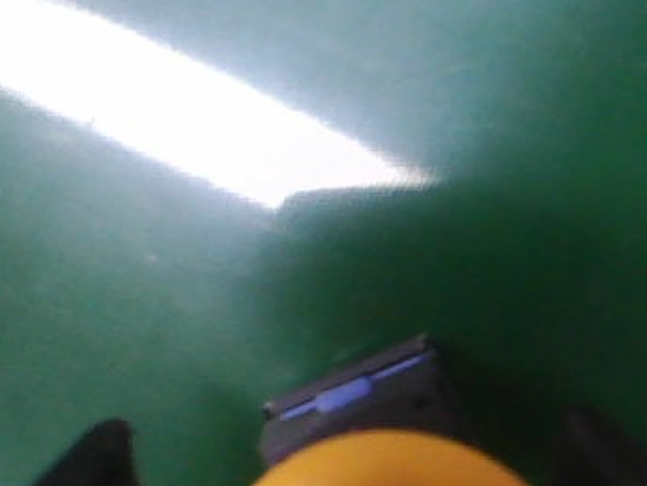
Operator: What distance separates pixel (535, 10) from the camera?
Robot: The estimated depth of pixel (535, 10) from the camera is 16.1cm.
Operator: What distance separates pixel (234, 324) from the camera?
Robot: The estimated depth of pixel (234, 324) from the camera is 16.5cm.
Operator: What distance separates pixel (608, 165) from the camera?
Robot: The estimated depth of pixel (608, 165) from the camera is 16.0cm.
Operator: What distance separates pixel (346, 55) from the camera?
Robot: The estimated depth of pixel (346, 55) from the camera is 16.3cm.
